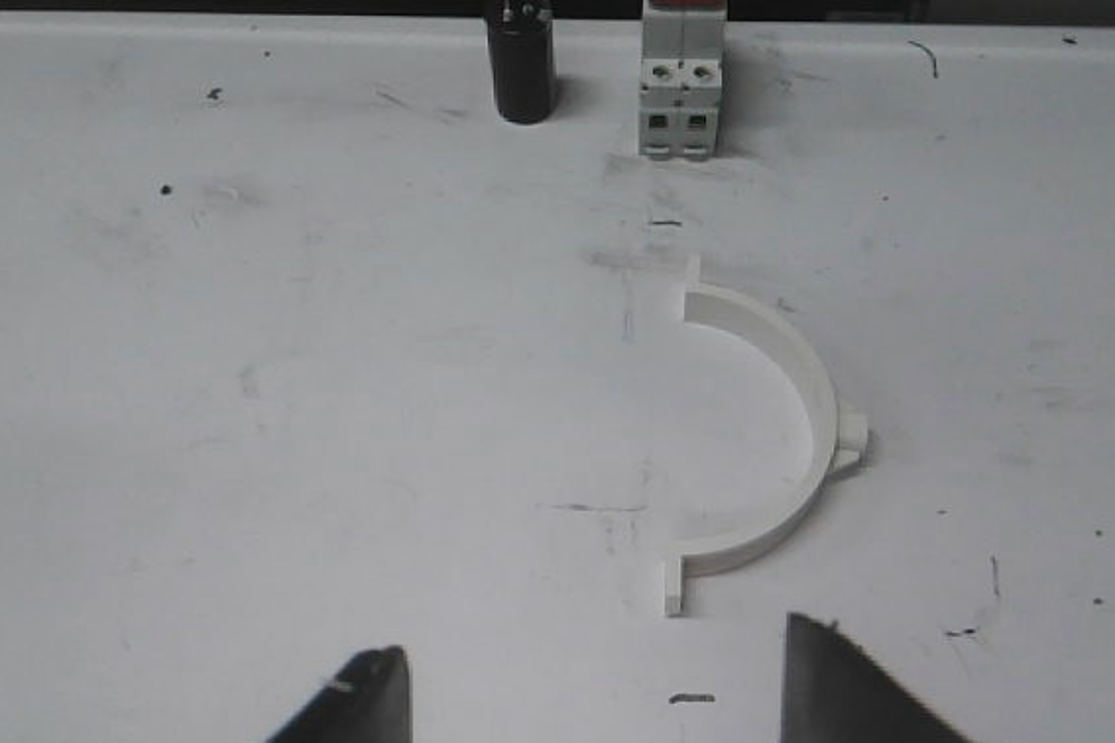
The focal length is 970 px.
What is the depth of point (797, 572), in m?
0.354
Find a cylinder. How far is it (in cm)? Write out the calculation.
Position in the image: (522, 97)
Endpoints: (492, 62), (553, 59)
Apparent size = sqrt((553 - 492)^2 + (62 - 59)^2) = 61 px
Physical size ≈ 2.8 cm
Distance from the camera = focal length * physical size / apparent size = 970 * 2.8 / 61 = 44.5 cm
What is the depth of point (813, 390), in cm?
38.3
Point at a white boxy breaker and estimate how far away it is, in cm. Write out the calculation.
Position in the image: (693, 97)
Endpoints: (642, 77), (723, 81)
Apparent size = sqrt((723 - 642)^2 + (81 - 77)^2) = 81 px
Physical size ≈ 3.5 cm
Distance from the camera = focal length * physical size / apparent size = 970 * 3.5 / 81 = 41.9 cm
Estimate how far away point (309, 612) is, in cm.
35.4
